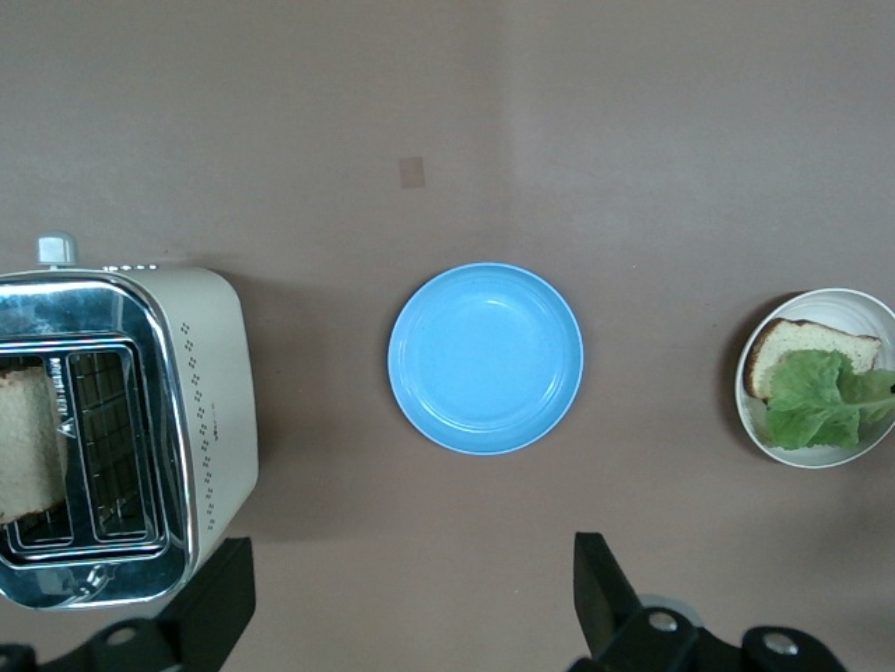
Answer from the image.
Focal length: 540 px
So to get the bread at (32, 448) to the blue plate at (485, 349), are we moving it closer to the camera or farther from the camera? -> Farther.
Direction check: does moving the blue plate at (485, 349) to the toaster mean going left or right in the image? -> Left.
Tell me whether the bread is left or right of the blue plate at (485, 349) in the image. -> Left.
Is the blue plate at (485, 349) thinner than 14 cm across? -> Nope.
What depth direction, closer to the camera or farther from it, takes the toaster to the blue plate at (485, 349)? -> Farther.
